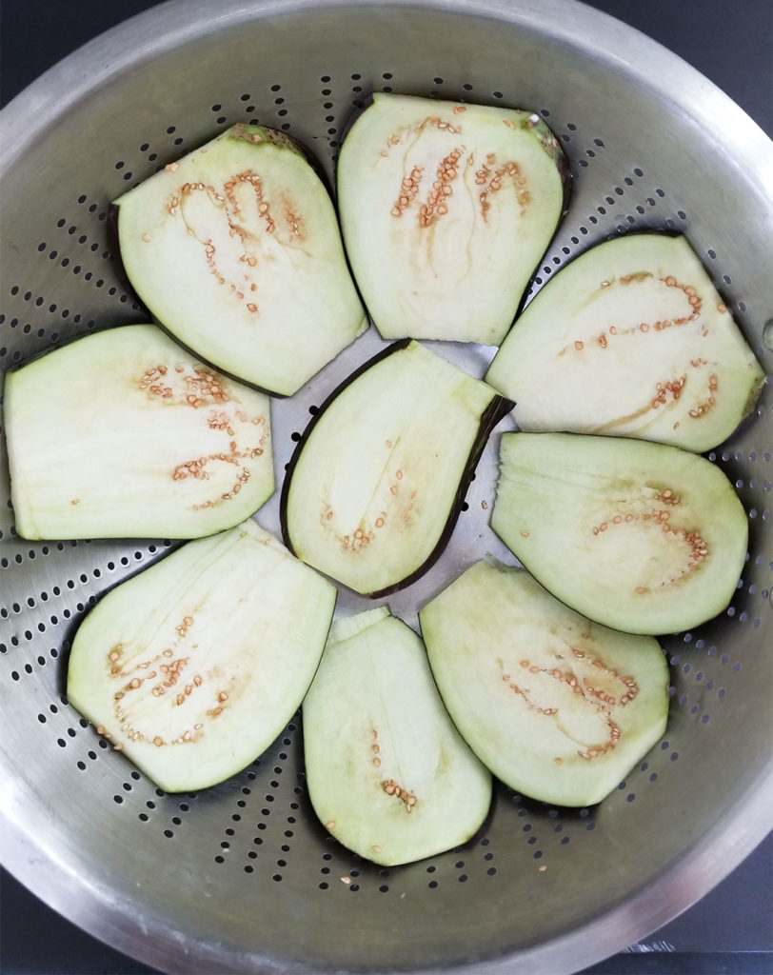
gripper opening for the sliced eggplant at (629, 350) ... 72 mm
the sliced eggplant at (629, 350) depth estimate ... 421 mm
